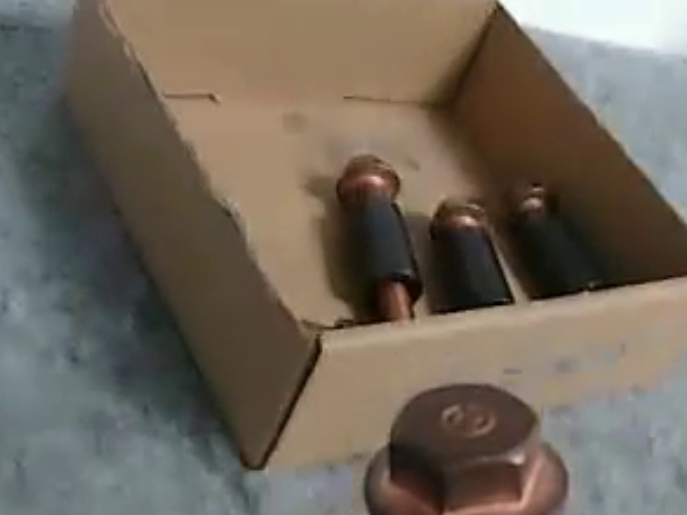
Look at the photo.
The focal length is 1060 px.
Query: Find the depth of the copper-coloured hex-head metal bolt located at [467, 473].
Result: Roughly 0.099 meters.
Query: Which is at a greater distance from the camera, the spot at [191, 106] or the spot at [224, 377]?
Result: The spot at [191, 106].
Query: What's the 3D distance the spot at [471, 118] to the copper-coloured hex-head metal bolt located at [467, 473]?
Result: Roughly 0.341 meters.
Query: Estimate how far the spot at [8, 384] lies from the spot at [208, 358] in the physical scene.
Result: Roughly 0.047 meters.
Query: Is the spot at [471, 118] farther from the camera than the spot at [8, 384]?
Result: Yep.
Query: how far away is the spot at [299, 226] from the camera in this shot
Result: Roughly 0.348 meters.
